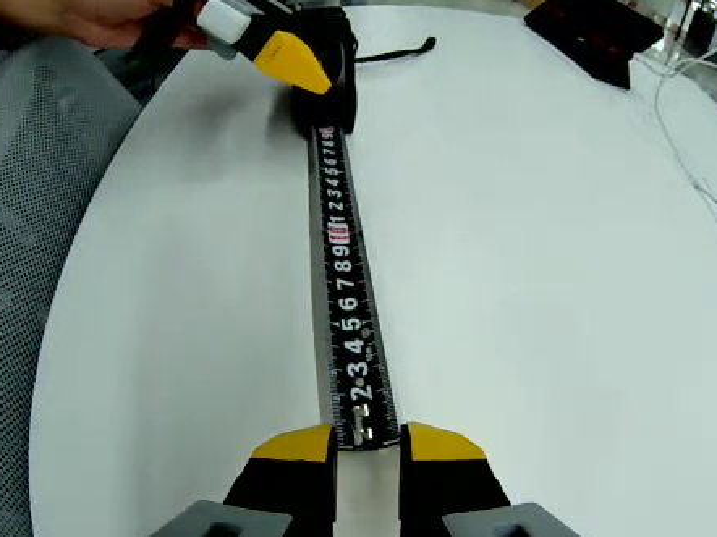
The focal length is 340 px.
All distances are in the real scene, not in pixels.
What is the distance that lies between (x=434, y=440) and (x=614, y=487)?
121 millimetres

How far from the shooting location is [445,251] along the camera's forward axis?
18.1cm

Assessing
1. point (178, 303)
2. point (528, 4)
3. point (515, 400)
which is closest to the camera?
point (515, 400)

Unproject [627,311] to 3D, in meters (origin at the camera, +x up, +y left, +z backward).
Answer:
(-0.028, -0.158, -0.156)

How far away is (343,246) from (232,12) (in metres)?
0.159

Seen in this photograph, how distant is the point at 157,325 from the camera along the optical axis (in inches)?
6.35

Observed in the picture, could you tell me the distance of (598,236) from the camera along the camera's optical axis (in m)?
0.184

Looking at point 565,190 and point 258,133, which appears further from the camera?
point 258,133

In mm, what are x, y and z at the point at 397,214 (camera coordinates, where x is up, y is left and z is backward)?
(31, -22, -195)

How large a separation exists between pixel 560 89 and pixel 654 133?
12.7 centimetres

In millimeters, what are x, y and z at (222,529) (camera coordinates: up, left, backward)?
(-52, 28, -50)

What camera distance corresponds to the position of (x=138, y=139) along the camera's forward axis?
10.07 inches

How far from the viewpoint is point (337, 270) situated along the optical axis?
15.6cm

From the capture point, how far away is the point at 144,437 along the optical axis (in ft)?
0.427

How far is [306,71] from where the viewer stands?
18.3 centimetres

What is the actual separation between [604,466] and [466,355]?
98 millimetres

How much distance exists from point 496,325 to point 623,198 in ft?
0.537

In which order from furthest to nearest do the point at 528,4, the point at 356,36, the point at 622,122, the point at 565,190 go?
the point at 528,4
the point at 356,36
the point at 622,122
the point at 565,190

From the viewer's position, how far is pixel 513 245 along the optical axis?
182mm

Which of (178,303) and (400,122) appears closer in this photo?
(178,303)

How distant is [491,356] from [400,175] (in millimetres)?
124

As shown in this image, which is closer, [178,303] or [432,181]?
[178,303]

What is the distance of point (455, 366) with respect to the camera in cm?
14.9
